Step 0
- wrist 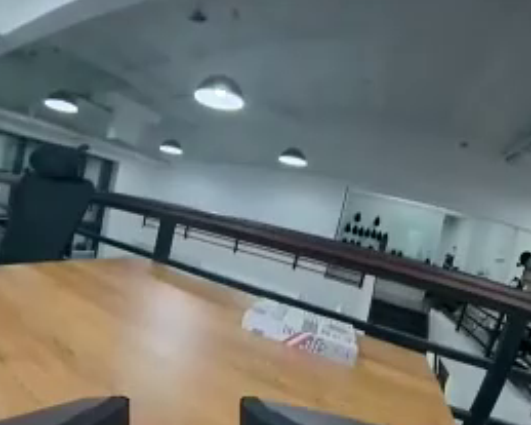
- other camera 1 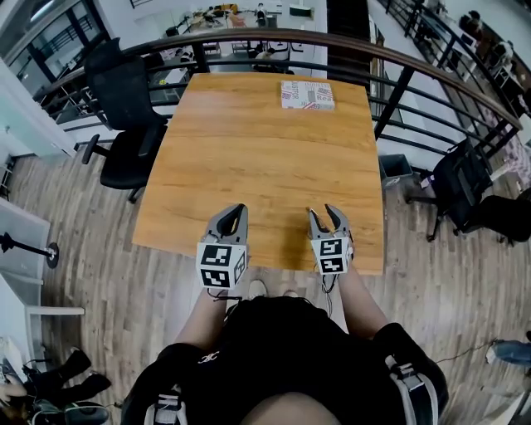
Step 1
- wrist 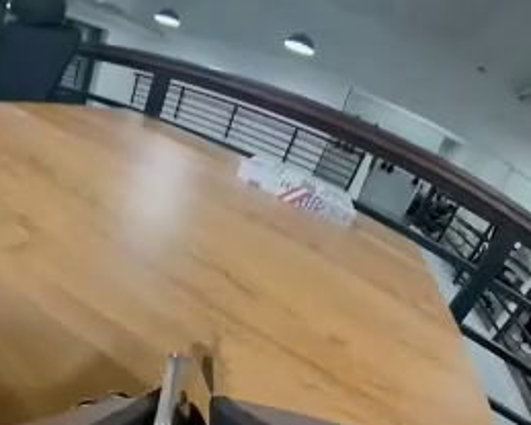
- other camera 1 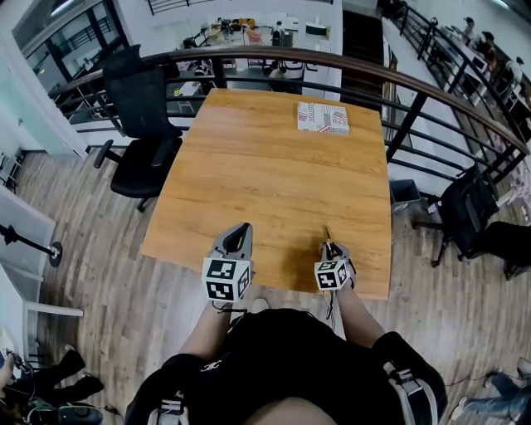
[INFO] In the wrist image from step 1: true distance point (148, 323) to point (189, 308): 4.1 cm
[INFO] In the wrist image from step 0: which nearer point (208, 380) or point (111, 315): Point (208, 380)
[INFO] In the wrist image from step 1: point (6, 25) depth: 103.3 cm
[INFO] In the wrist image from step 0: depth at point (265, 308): 76.8 cm
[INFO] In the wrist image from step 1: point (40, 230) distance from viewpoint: 23.5 cm
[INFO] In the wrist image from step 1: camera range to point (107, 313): 19.0 cm
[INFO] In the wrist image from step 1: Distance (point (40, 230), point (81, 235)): 3.9 cm
